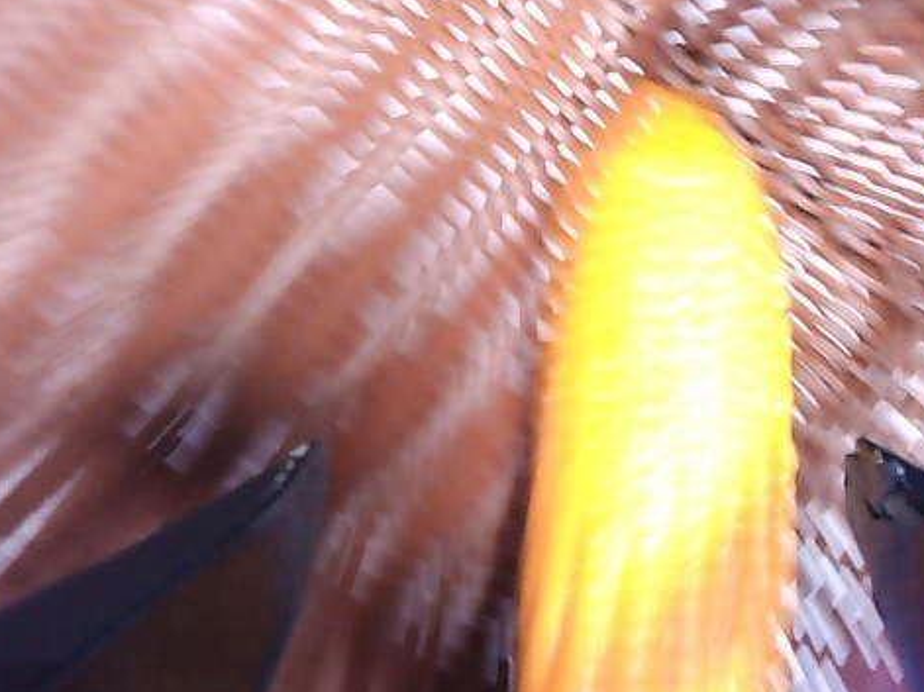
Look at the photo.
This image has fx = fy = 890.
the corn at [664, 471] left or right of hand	right
